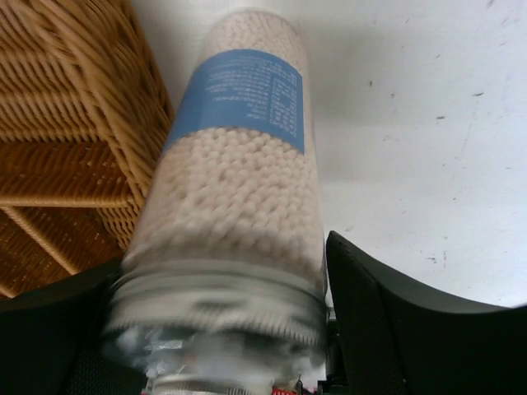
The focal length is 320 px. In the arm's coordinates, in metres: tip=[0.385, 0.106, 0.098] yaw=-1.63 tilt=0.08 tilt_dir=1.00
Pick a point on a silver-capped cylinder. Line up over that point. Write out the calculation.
Silver-capped cylinder: pixel (239, 164)
Spot straight below the gripper: (263, 127)
Gap right in the picture ≈ -0.001 m
Gap up in the picture ≈ 0.057 m (measured in the arm's xy plane; from this camera angle, the point appears below the landing spot)
Picture right, in the arm's axes = (cos(yaw), sin(yaw)) = (cos(-1.63), sin(-1.63)) = (-0.059, -0.998)
Picture up, in the arm's axes = (-sin(yaw), cos(yaw)) = (0.998, -0.059)
Move = gap right × picture right + gap up × picture up = -0.001 × (-0.059, -0.998) + 0.057 × (0.998, -0.059) = (0.057, -0.002) m
Target = tip + move = (0.385, 0.106) + (0.057, -0.002) = (0.442, 0.104) m
Distance to move = √(0.057² + (-0.002)²) = 0.057 m
Lined up already (within 0.02 m)? 0.057 ≥ 0.02, so no
